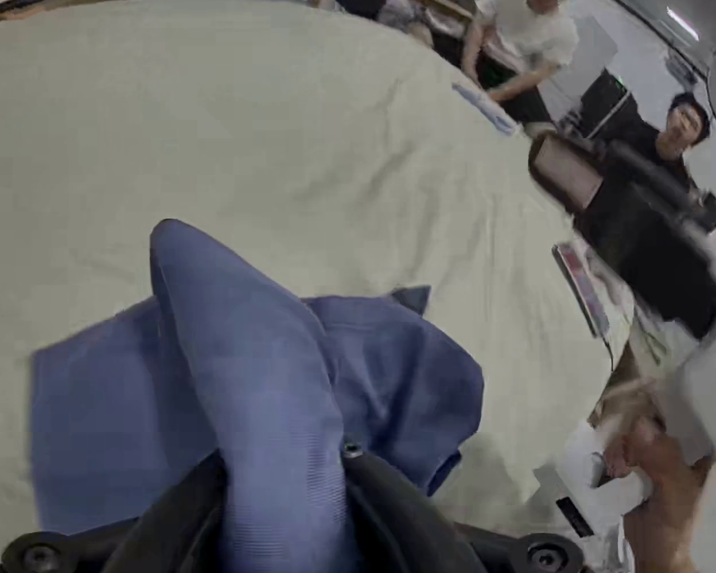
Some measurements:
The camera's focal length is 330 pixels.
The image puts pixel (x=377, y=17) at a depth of 1764 mm.
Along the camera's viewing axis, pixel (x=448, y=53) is 1301 mm out.
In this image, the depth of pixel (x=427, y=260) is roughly 315 mm.
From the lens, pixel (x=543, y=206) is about 554 mm away.
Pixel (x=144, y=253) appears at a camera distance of 190 mm.
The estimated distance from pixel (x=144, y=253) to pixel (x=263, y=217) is 98 mm.
